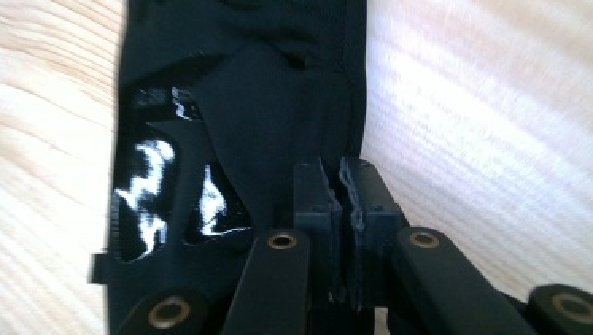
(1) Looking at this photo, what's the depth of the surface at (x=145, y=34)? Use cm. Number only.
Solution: 12.4
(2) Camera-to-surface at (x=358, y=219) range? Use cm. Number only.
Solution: 7.7
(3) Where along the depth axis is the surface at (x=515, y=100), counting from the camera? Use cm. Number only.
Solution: 12.2
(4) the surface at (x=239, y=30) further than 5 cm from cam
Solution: Yes
